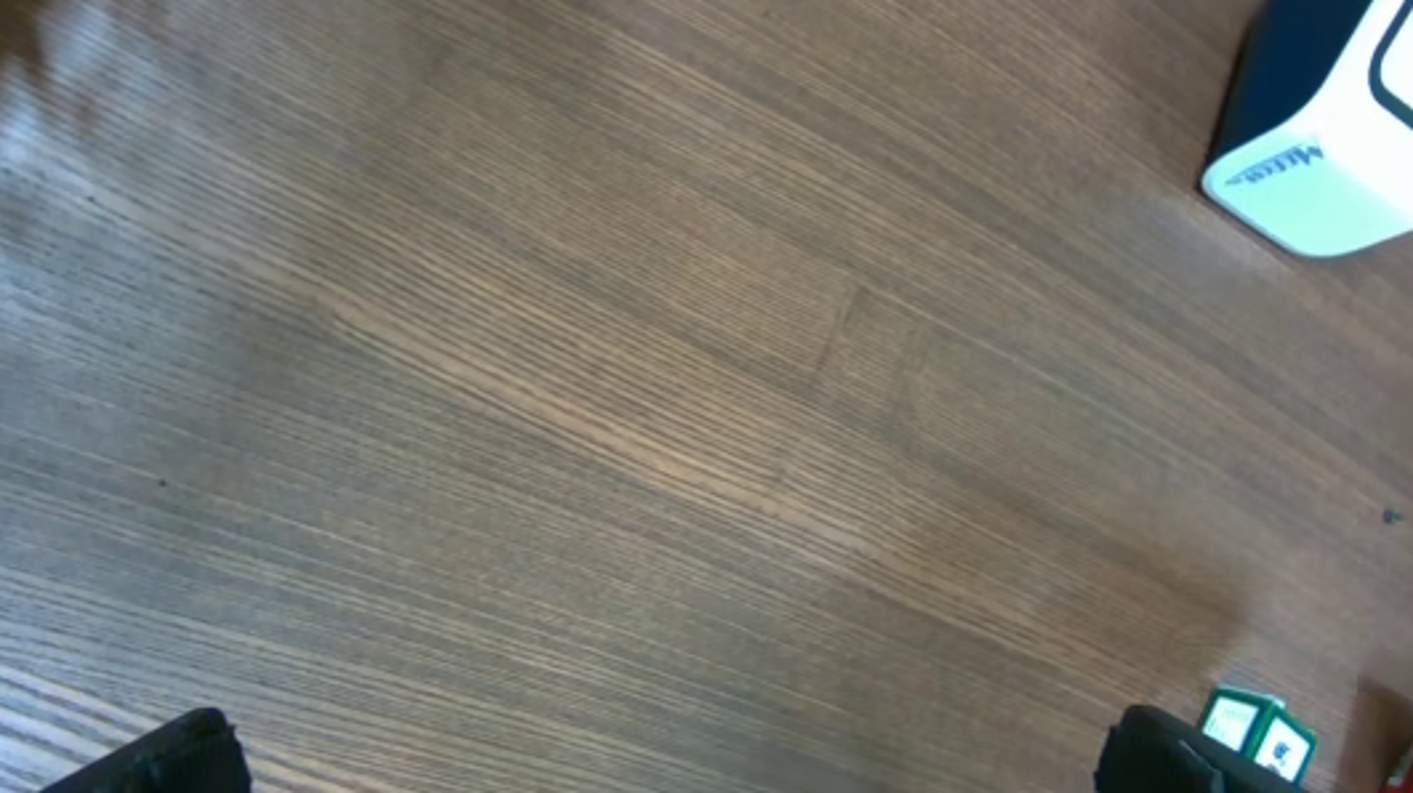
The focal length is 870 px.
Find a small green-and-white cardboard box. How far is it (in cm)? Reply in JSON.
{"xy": [1252, 727], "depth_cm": 36.8}
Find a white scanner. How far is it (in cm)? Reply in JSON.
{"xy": [1382, 62], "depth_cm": 32.6}
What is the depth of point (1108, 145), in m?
0.368
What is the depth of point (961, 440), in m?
0.337
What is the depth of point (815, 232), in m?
0.319
